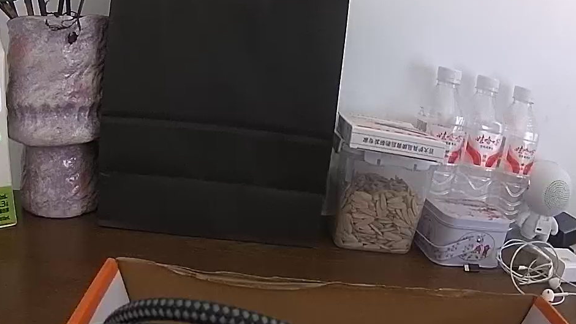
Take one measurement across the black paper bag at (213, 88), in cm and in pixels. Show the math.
Real size: about 25.1 cm
Opposite edges: (103, 78), (338, 101)
Apparent size = sqrt((338 - 103)^2 + (101 - 78)^2) = 236 px
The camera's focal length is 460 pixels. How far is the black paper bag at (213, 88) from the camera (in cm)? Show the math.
Depth = focal length * real size / apparent size = 460 * 25.1 / 236 = 48.9 cm
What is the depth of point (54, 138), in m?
0.475
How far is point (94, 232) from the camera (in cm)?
50.7
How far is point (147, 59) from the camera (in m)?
0.457
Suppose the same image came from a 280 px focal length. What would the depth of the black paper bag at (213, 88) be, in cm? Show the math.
Depth = focal length * real size / apparent size = 280 * 25.1 / 236 = 29.8 cm
